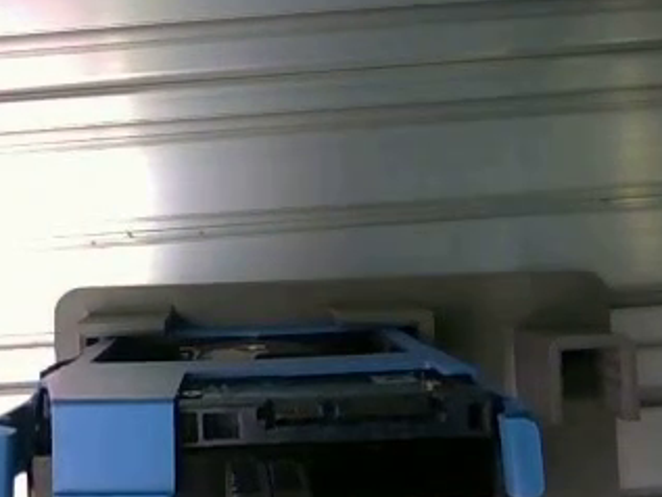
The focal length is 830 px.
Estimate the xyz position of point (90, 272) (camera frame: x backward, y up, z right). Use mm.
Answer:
(-324, -10, -96)

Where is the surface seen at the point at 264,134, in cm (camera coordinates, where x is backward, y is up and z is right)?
(-33.1, 4.6, -2.7)

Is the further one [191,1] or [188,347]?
[191,1]

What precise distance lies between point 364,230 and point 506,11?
0.347 feet

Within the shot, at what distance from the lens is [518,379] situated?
328 millimetres

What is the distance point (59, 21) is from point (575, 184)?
21.8cm

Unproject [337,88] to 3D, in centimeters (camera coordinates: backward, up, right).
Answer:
(-33.3, 6.5, 0.2)

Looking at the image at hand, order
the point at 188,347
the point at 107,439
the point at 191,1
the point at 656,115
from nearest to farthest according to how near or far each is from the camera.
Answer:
the point at 107,439
the point at 188,347
the point at 191,1
the point at 656,115

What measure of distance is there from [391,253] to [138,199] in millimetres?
103

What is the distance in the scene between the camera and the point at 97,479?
0.17m

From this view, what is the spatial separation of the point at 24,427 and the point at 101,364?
44 mm

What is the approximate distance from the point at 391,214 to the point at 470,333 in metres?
0.06

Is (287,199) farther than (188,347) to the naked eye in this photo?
Yes

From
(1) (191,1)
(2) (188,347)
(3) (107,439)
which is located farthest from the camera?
(1) (191,1)

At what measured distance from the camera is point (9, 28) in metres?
0.32

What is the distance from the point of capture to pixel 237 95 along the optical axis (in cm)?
32.9

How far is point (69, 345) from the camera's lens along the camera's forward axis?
31.7cm

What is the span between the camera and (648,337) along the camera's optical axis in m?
0.35

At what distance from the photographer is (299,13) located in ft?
1.08

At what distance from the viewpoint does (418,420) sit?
18.4 centimetres

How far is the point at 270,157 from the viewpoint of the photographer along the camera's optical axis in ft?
1.09
